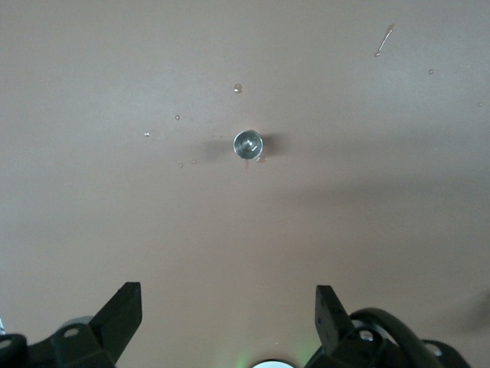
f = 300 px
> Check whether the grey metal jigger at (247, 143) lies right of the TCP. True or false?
True
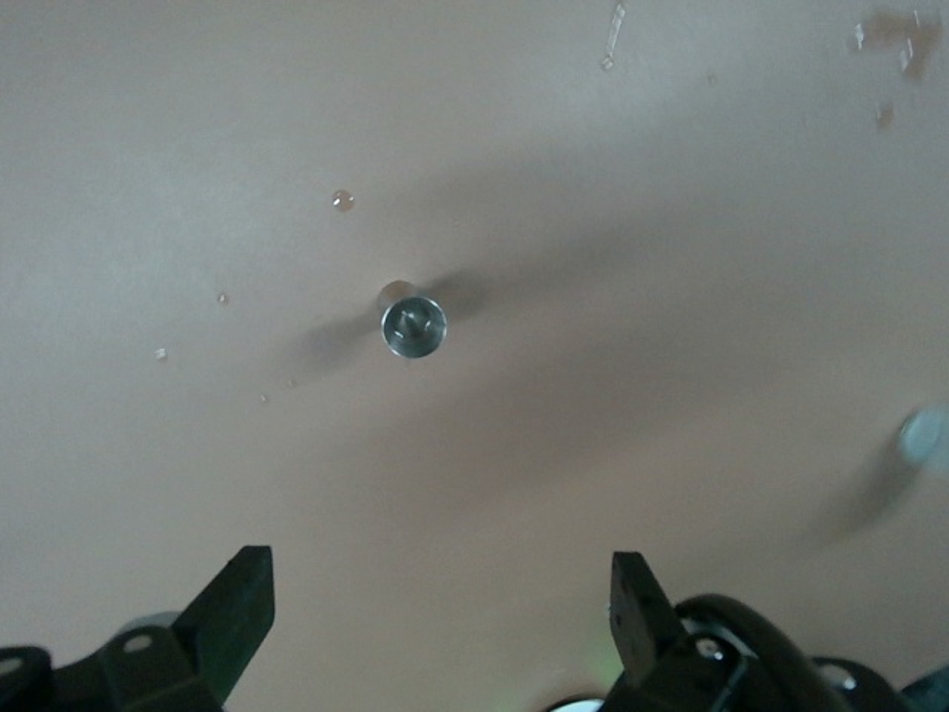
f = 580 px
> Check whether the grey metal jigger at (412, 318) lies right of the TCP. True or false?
False
